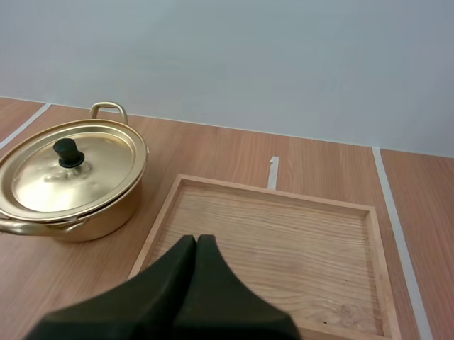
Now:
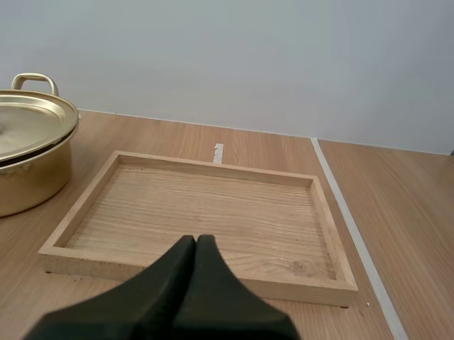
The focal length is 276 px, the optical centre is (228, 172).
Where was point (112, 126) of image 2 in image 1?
[173, 136]
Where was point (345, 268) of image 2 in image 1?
[393, 323]
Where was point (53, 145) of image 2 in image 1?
[130, 186]
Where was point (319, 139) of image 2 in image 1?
[382, 148]
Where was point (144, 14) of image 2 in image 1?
[202, 30]
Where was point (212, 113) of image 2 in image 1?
[268, 121]
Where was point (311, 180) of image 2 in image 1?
[367, 212]
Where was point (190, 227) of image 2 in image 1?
[246, 260]
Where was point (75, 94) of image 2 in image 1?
[139, 103]
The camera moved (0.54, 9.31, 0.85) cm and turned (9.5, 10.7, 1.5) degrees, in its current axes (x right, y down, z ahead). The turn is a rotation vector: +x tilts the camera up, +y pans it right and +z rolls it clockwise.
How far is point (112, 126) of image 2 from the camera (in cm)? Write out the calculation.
In image 1: (173, 136)
Lens distortion: small
Corrected for the turn = (173, 136) rotated by (-9.5, -10.7, -1.5) degrees = (117, 184)
Parallax in y = 184 − 126 = 58 px
Pixels from centre = 184 − 172 = 12 px
Depth = (focal length × move down − pixels from centre × move ahead) ÷ parallax = (276 × 9.31 − 12 × 0.85) ÷ 58 = (2569.56 − 10.2) ÷ 58 = 2559.36 ÷ 58 = 44.1 cm
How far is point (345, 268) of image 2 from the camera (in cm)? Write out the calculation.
In image 1: (393, 323)
Lens distortion: small
Corrected for the turn = (393, 323) rotated by (-9.5, -10.7, -1.5) degrees = (347, 367)
Parallax in y = 367 − 268 = 99 px
Pixels from centre = 367 − 172 = 195 px
Depth = (focal length × move down − pixels from centre × move ahead) ÷ parallax = (276 × 9.31 − 195 × 0.85) ÷ 99 = (2569.56 − 165.75) ÷ 99 = 2403.81 ÷ 99 = 24.3 cm
